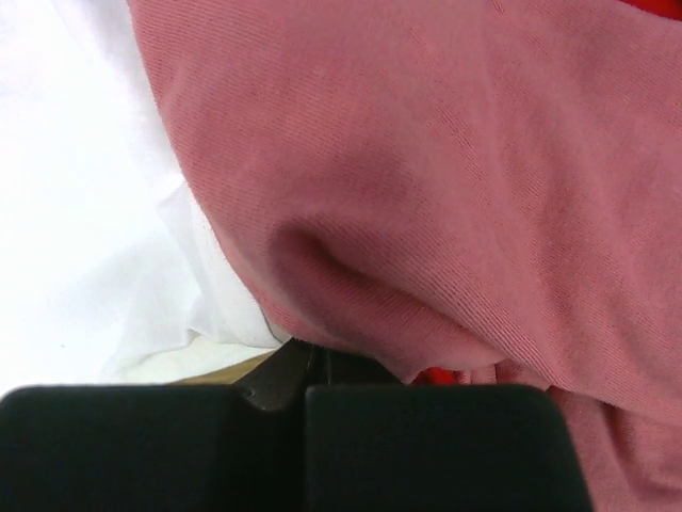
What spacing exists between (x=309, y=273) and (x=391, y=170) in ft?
0.099

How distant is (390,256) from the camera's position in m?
0.094

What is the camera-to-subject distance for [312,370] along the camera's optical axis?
0.296ft

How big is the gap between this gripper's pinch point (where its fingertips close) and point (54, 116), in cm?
12.7

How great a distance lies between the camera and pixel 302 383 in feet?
0.269

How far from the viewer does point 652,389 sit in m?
0.135

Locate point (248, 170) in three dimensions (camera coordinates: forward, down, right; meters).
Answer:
(0.094, -0.020, -0.021)

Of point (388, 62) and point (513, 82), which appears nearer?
point (388, 62)

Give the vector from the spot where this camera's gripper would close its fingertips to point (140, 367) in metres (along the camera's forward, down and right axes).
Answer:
(0.063, 0.036, -0.098)

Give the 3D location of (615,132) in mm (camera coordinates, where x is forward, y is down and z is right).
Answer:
(143, -43, 94)

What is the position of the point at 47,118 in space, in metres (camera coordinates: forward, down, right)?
(0.157, -0.053, -0.112)

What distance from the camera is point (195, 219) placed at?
0.159 m

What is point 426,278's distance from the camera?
97 mm

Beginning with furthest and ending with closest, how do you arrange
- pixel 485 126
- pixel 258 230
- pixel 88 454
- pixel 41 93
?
pixel 41 93, pixel 485 126, pixel 258 230, pixel 88 454

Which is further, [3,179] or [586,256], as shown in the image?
[3,179]

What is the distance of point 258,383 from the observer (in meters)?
0.081

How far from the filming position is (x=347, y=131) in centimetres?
9.3

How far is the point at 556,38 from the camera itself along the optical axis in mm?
140

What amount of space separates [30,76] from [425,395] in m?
0.180

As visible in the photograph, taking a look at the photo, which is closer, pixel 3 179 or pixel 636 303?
pixel 636 303

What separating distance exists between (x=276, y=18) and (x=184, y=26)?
0.022m

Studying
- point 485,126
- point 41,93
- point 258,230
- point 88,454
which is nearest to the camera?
point 88,454

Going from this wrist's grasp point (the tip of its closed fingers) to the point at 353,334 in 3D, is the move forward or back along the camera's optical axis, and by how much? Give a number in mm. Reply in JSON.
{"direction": "back", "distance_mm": 50}

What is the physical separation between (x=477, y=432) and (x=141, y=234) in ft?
0.593

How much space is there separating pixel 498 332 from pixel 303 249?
0.174 ft

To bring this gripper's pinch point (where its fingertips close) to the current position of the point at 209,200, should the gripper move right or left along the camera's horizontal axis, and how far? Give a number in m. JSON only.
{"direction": "left", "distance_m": 0.025}
